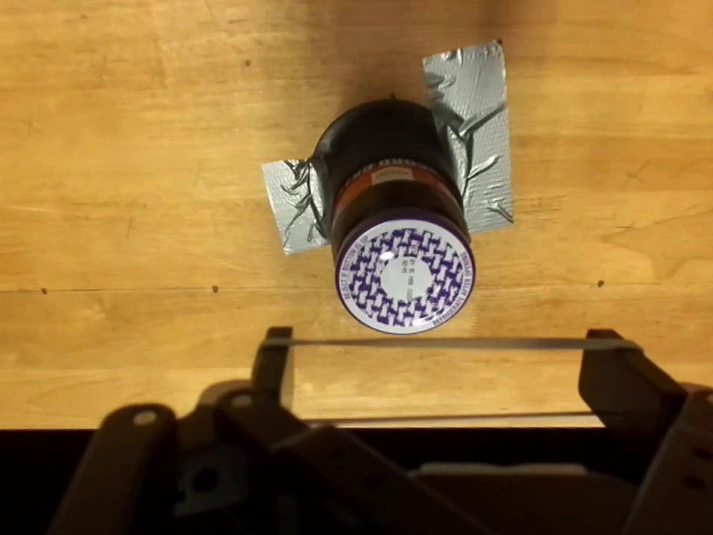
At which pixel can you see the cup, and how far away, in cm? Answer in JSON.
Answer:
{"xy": [405, 275], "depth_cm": 26.2}

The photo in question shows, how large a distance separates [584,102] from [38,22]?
341 mm

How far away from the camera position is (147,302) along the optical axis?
42.5 centimetres

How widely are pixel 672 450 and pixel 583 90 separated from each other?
30.7 centimetres

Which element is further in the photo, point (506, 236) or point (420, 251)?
point (506, 236)

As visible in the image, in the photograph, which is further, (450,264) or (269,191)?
(269,191)

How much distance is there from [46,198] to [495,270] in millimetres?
331

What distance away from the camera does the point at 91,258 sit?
405mm

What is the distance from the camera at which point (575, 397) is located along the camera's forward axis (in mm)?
476

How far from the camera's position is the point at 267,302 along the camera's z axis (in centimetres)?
42.6

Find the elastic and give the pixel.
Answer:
(452, 344)

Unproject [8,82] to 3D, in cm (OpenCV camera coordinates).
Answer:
(-22.3, -11.9, 34.1)

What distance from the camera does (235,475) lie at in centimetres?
11.4

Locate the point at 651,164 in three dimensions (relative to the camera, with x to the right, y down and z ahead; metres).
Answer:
(0.198, -0.069, 0.375)

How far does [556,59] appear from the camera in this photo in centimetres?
34.1

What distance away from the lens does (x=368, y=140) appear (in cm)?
31.7

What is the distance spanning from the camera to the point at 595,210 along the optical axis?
0.392 meters

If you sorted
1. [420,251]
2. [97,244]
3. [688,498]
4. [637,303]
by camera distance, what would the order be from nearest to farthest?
[688,498]
[420,251]
[97,244]
[637,303]

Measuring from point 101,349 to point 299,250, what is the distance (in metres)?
0.194
